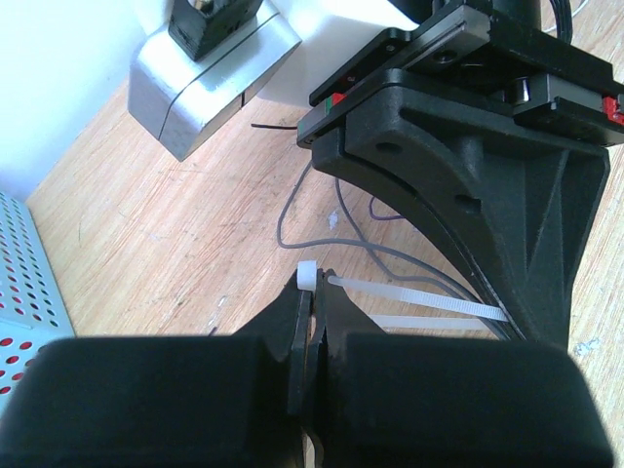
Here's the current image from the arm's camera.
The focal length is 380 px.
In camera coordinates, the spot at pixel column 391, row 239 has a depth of 25.7 cm.
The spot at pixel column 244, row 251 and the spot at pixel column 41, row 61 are 46.2 cm apart.
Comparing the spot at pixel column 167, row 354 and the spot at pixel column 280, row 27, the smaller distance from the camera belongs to the spot at pixel column 167, row 354.
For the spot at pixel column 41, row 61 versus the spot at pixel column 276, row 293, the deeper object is the spot at pixel column 41, row 61.
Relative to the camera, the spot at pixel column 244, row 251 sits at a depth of 30.7 cm.
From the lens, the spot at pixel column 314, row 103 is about 12.8 cm away.
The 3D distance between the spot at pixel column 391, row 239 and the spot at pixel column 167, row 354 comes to 23.3 cm.
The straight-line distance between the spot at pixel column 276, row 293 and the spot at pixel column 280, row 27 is 20.6 cm.
